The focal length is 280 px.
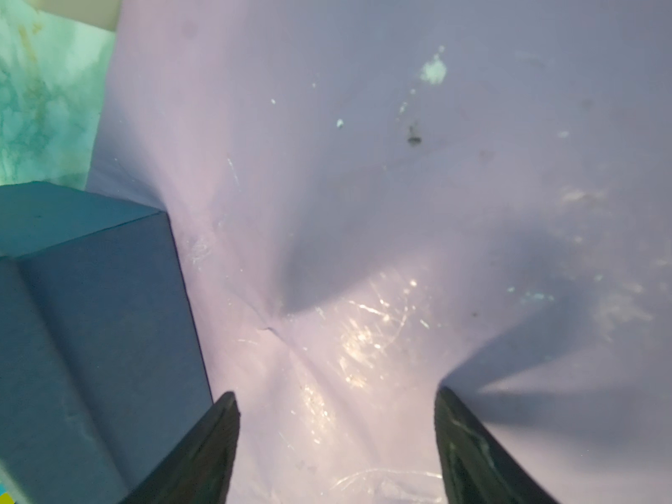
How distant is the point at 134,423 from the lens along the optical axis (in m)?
0.129

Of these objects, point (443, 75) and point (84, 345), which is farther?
point (84, 345)

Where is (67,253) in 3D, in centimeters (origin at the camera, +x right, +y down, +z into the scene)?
(-9.1, 0.0, 9.5)

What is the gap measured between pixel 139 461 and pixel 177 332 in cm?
5.8

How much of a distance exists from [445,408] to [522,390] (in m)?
0.022

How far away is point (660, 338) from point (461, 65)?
0.072 m

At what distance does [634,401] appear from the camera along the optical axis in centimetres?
6.9

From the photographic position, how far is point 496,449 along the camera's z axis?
0.066 metres

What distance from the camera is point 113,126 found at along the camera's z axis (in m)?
0.122

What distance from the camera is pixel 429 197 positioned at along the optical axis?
7.3 cm

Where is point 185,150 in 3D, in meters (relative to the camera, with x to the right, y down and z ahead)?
(-0.058, -0.037, 0.107)

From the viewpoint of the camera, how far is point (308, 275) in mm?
103

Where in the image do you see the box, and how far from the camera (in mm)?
[63, 305], 97 mm

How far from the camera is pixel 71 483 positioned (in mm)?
111

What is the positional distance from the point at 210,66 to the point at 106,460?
0.153m

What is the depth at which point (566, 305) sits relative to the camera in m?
0.068

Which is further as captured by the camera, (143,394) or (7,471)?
(143,394)

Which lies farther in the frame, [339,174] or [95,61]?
[95,61]
